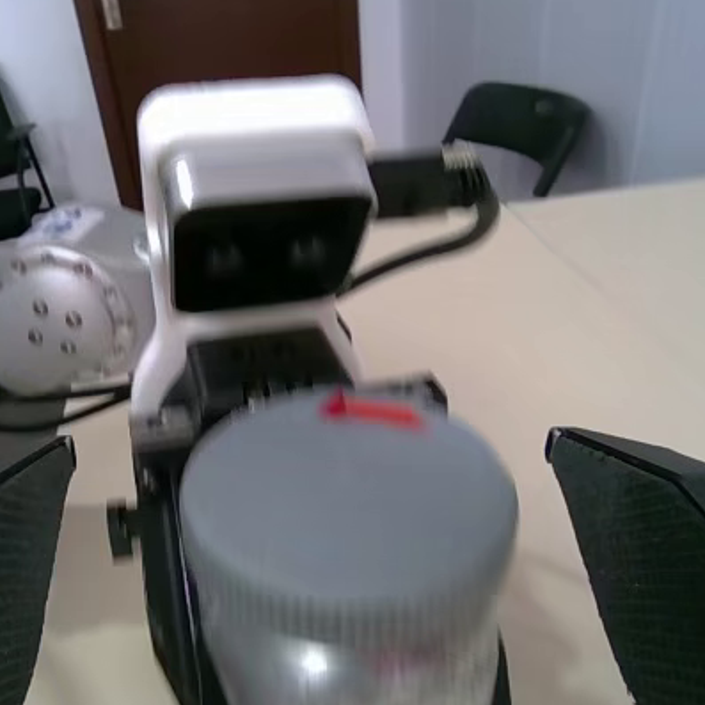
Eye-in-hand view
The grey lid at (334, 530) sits 8.9 cm from the camera.
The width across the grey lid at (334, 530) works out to 4.5 cm.
